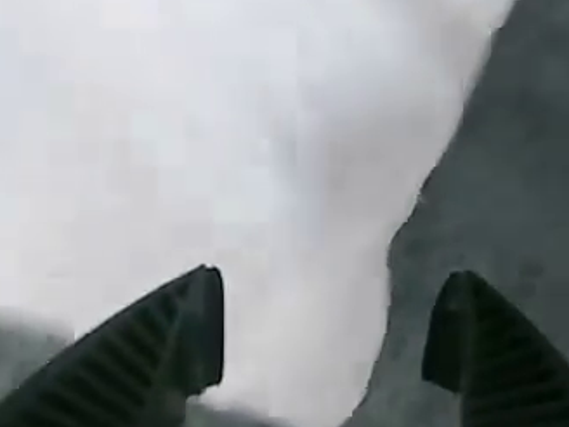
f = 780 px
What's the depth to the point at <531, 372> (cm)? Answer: Roughly 10.5 cm from the viewpoint.
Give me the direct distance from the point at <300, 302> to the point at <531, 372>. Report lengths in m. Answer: Around 0.097 m, point to point.
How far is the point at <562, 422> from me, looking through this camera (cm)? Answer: Looks like 9.5 cm.
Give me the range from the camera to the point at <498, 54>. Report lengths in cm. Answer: 17.7 cm or so.
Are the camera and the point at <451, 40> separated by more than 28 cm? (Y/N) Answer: N
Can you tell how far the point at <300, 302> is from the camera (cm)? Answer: Estimated at 19.8 cm.
